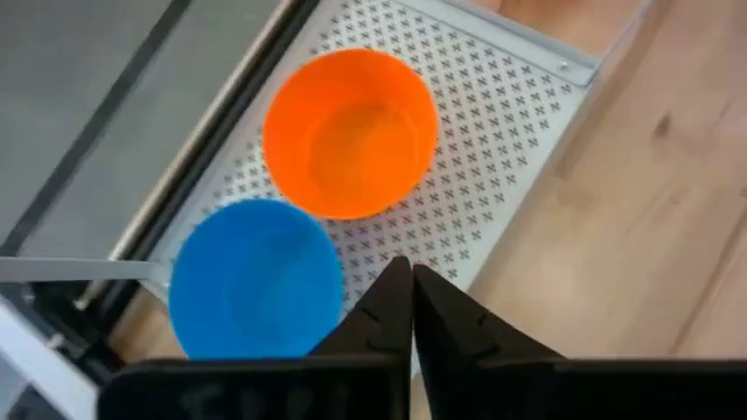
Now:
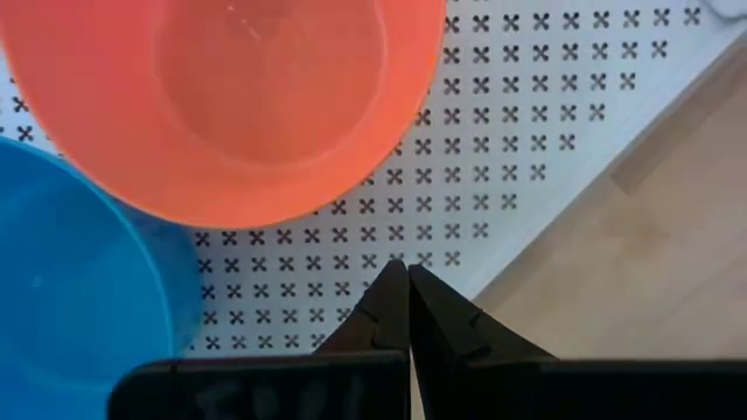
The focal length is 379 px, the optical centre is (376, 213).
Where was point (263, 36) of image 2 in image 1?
[355, 131]
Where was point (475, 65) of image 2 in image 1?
[461, 123]
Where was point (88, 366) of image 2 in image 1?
[276, 322]
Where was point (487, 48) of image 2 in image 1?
[465, 114]
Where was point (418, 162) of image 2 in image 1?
[442, 175]
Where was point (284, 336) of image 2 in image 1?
hidden
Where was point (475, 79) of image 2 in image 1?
[463, 129]
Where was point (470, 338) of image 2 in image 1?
on the gripper
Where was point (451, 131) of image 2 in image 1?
[456, 156]
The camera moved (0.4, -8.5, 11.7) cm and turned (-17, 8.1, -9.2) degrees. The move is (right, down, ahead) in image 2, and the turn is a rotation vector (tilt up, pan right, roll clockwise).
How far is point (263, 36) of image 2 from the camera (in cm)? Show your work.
Match in image 1: (355, 131)
Lens distortion: small
Without the rotation = (355, 131) rotated by (17, -8.1, 9.2) degrees = (320, -9)
Parallax in x = 320 - 263 = 57 px
Pixels from centre = 320 - 376 = -56 px
Depth = (focal length * move right - pixels from centre * move ahead) / parallax = (379 * 0.4 - (-56) * 11.7) / 57 = (151.6 - (-655.2)) / 57 = 806.8 / 57 = 14.2 cm
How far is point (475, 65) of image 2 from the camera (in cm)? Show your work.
Match in image 1: (461, 123)
Lens distortion: small
Without the rotation = (461, 123) rotated by (17, -8.1, 9.2) degrees = (437, 8)
Parallax in y = 8 - 65 = -57 px
Pixels from centre = 8 - 213 = -205 px
Depth = (focal length * move down - pixels from centre * move ahead) / parallax = (379 * (-8.5) - (-205) * 11.7) / (-57) = (-3221.5 - (-2398.5)) / (-57) = -823 / (-57) = 14.4 cm
